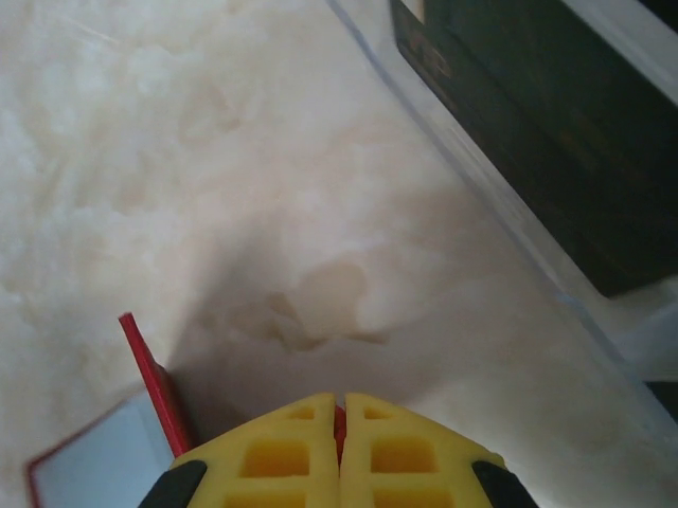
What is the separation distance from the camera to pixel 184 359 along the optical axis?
16.8 cm

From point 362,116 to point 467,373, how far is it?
80 millimetres

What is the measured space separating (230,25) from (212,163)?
5.2 centimetres

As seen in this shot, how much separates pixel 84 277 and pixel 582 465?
0.726 feet

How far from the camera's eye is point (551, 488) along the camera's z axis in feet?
0.323

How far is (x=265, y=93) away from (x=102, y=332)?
0.140 meters

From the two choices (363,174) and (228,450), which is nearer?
(228,450)

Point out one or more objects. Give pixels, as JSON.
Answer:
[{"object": "clear plastic slotted tray", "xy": [593, 316]}]

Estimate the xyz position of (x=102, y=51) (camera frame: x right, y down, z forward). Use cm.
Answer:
(-11.7, -10.2, 20.3)

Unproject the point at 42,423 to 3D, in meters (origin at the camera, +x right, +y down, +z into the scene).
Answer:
(-0.166, 0.093, 0.231)

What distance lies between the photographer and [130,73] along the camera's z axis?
190 millimetres

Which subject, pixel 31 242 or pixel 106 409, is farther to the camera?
pixel 31 242

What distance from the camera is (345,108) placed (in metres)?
0.130

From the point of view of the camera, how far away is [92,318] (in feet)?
0.673

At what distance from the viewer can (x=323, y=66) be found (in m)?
0.134

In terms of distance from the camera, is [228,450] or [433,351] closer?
[228,450]

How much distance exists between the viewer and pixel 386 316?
4.78 inches

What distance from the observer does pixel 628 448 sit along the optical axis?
91mm
